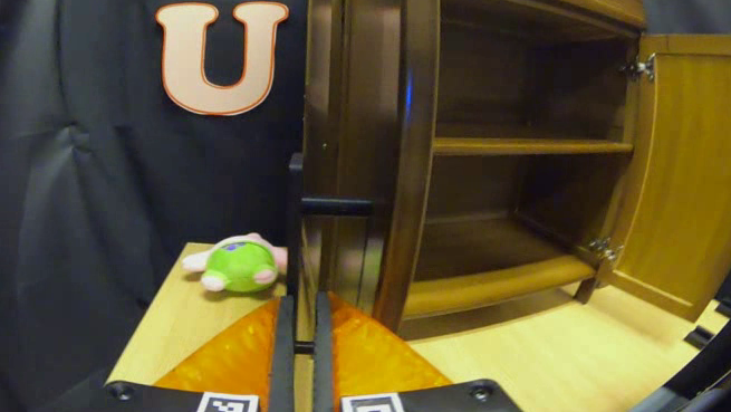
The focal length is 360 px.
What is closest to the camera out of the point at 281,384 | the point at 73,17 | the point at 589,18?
the point at 281,384

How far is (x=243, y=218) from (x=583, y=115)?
35.45 inches

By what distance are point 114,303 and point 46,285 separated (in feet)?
0.902

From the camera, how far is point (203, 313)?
0.635 meters

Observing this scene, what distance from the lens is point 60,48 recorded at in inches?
23.16

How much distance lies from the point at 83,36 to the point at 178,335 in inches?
34.35

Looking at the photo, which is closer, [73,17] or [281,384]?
[281,384]

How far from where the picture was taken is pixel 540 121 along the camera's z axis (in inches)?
30.68

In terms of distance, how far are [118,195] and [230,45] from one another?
581 millimetres

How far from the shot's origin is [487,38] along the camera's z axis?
0.730 metres

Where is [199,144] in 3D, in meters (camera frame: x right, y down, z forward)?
(-0.431, -0.171, 0.842)

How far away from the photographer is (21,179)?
539 millimetres

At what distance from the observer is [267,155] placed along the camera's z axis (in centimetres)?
88.9

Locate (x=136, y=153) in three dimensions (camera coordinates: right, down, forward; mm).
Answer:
(-622, -139, 823)

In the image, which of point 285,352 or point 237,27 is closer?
point 285,352

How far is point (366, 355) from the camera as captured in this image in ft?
0.336

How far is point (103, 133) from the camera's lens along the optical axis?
0.754 meters

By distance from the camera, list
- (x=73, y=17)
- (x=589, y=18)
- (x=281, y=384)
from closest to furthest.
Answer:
1. (x=281, y=384)
2. (x=589, y=18)
3. (x=73, y=17)

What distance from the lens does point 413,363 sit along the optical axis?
9.9 centimetres

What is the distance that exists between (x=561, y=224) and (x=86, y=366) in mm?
1359

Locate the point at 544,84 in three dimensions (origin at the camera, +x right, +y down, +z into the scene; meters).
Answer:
(0.452, -0.304, 0.752)

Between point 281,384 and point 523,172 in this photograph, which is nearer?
point 281,384

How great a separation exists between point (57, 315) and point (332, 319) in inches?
38.96
